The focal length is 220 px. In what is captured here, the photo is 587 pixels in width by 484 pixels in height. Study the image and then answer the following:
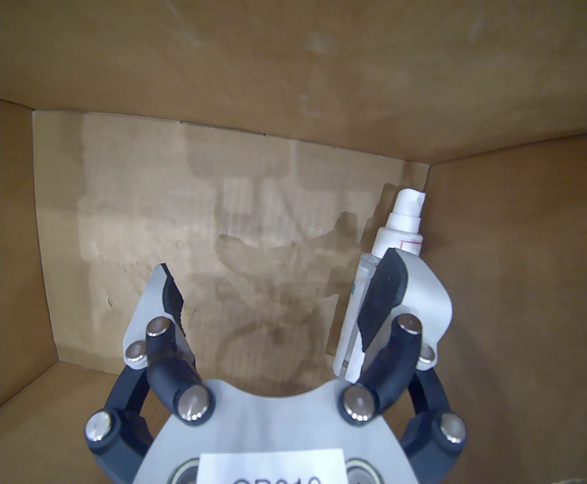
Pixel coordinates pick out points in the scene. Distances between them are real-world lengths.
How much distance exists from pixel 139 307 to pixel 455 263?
15.7cm

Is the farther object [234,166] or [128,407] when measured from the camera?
[234,166]

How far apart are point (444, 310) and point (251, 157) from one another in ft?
0.436

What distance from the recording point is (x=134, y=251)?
0.164 metres

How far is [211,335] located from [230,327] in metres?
0.018

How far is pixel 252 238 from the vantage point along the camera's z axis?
0.522 feet

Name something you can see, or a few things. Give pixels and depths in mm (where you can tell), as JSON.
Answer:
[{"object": "white label", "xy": [273, 467], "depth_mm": 46}, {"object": "cardboard box", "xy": [294, 68]}, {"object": "white spray bottle", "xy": [398, 230], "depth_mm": 138}]

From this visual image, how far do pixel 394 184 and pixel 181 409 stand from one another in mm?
157

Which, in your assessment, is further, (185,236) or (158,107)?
(185,236)

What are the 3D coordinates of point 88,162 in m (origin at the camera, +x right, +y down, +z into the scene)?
(-0.139, -0.054, 0.149)

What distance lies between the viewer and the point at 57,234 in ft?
0.531

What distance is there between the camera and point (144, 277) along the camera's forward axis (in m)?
0.168

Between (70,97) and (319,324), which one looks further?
(319,324)

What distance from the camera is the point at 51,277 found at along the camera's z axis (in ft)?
0.558

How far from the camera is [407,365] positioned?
0.065 metres

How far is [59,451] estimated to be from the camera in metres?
0.125

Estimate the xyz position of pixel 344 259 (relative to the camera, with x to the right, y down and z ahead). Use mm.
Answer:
(42, 15, 161)

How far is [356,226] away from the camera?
15.5 cm
